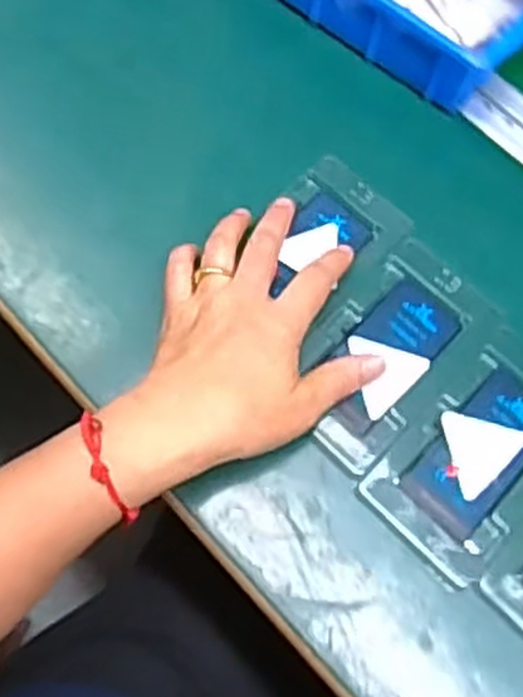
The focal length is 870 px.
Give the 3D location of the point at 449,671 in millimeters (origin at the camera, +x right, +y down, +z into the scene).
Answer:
(91, 153, 456)

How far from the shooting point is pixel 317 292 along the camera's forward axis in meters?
0.475

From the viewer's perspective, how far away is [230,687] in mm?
598

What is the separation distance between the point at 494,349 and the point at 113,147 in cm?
33.6

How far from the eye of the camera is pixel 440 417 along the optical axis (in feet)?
1.595

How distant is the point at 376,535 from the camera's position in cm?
47.1

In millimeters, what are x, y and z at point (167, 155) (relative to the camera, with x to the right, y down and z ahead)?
(-74, -153, 674)

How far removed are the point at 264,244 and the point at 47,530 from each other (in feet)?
0.601

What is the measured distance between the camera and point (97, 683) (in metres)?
0.581

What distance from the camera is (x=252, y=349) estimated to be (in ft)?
1.476

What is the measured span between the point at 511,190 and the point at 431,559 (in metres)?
0.232

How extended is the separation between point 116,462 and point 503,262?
256mm

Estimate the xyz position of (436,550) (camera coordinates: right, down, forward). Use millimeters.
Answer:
(89, 100, 468)

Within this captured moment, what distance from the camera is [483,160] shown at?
1.833 feet

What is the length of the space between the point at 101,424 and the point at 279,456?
10.5 centimetres

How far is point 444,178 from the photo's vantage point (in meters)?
0.548

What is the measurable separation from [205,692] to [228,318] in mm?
267

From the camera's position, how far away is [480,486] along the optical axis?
475 millimetres
